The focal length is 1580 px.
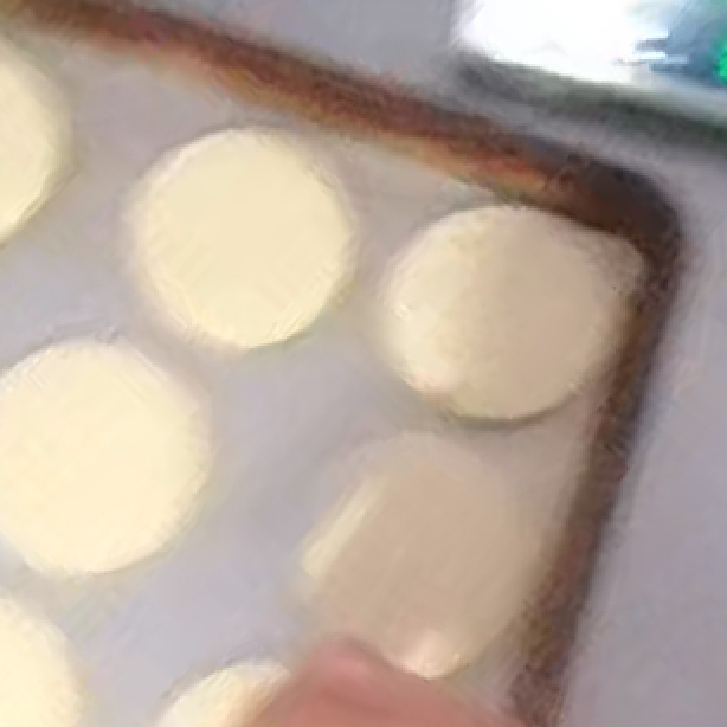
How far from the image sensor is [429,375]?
0.67 m

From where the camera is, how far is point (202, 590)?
64.1cm

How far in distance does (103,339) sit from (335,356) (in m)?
0.10

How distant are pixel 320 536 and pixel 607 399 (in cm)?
13.8

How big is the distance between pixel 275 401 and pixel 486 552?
10.7cm

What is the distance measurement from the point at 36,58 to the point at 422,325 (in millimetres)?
218

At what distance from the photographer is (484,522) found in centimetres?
66.0

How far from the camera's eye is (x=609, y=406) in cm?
68.0

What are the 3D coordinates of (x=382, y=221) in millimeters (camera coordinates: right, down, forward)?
(8, -61, 671)

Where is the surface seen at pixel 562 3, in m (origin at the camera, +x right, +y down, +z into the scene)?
(0.089, -0.160, 0.695)

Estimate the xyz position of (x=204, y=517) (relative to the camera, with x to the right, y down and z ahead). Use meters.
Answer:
(-0.064, 0.062, 0.641)

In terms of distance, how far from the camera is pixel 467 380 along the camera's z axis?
66.9 centimetres

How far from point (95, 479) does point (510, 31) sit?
270 millimetres

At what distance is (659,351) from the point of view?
2.259ft

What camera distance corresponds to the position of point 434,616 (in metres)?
0.64

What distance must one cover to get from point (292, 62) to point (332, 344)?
5.18 inches

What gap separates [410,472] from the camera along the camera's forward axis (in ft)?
2.17

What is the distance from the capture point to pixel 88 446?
65.3 centimetres
